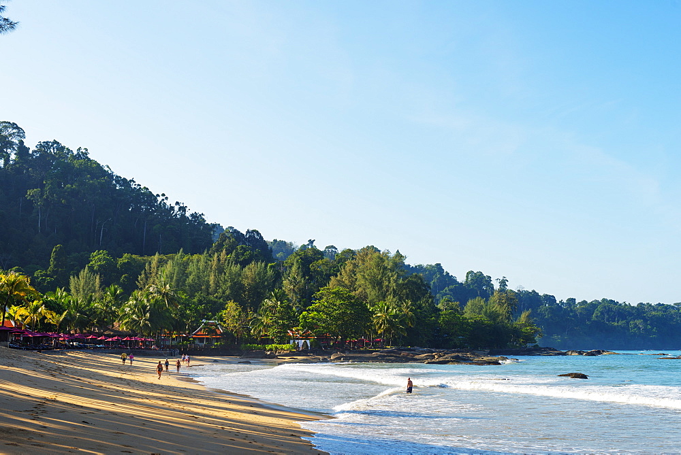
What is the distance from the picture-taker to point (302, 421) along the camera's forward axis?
2002 centimetres

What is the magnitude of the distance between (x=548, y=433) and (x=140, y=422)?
1419 centimetres

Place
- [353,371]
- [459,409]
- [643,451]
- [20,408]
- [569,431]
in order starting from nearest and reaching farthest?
1. [20,408]
2. [643,451]
3. [569,431]
4. [459,409]
5. [353,371]

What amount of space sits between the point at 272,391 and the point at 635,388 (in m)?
27.0

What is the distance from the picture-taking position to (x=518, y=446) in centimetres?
1659

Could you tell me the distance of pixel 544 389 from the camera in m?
36.6

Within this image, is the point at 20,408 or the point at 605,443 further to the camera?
the point at 605,443

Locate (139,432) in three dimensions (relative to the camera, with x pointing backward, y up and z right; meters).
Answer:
(-12.68, -5.01, -4.90)

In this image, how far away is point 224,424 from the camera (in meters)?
16.4

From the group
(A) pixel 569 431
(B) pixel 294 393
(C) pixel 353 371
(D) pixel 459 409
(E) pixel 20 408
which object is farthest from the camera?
(C) pixel 353 371

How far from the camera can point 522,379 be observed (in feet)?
153

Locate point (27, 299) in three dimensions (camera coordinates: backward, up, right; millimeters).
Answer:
(-70062, -9716, -42116)

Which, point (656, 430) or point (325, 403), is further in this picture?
point (325, 403)

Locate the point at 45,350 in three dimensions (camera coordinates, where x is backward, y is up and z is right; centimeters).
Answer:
(-5659, -1340, -3202)

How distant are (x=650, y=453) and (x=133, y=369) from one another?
41395 millimetres

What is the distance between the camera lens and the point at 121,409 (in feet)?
53.0

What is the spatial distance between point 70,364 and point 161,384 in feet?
50.8

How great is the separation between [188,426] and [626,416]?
20.4 meters

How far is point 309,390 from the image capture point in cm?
3419

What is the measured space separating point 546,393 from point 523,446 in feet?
66.3

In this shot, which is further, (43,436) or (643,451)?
(643,451)

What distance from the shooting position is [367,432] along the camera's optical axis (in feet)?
59.8

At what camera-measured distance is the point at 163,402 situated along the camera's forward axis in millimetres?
20344
